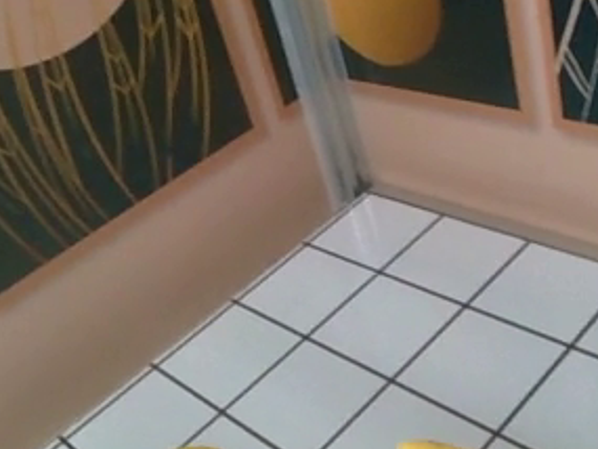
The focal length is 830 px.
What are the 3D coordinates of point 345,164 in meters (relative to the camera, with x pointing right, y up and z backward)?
(0.052, 0.068, -0.937)

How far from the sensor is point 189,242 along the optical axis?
84.2 cm

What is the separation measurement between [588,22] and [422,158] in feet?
0.88

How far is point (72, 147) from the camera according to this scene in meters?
0.73

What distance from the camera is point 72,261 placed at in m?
0.76

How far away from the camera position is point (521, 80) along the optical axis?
2.336ft

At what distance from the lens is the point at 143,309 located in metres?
0.82

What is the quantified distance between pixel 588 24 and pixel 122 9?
1.293 feet

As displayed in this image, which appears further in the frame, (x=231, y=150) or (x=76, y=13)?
(x=231, y=150)

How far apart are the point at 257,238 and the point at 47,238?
0.793ft

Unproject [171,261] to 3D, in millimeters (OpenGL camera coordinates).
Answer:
(-128, -36, -831)

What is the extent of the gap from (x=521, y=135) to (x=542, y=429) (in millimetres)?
276

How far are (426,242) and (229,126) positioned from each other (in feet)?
0.75

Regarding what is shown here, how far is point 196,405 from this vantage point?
0.70 metres

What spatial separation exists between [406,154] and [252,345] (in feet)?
0.91

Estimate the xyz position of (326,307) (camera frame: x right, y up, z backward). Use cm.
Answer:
(2.5, -7.5, -76.3)

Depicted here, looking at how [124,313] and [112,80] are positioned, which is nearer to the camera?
[112,80]

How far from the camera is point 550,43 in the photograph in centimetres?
66.8

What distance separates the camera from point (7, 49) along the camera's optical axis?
0.67m

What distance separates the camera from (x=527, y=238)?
2.532 ft

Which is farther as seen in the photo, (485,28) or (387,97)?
(387,97)
